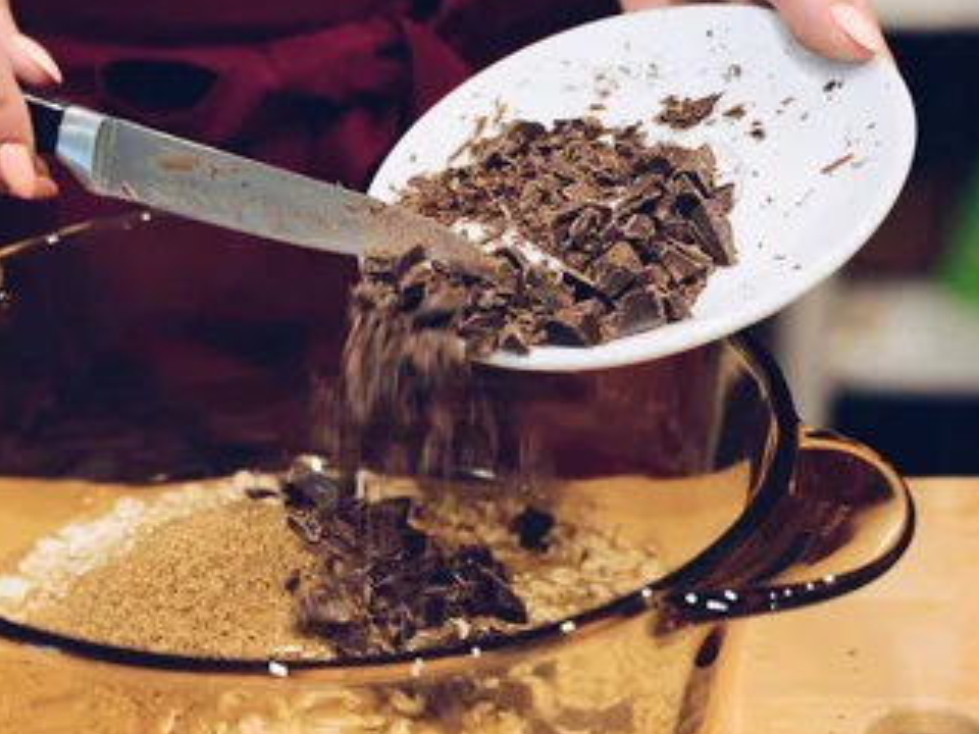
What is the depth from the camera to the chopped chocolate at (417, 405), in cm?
78.4
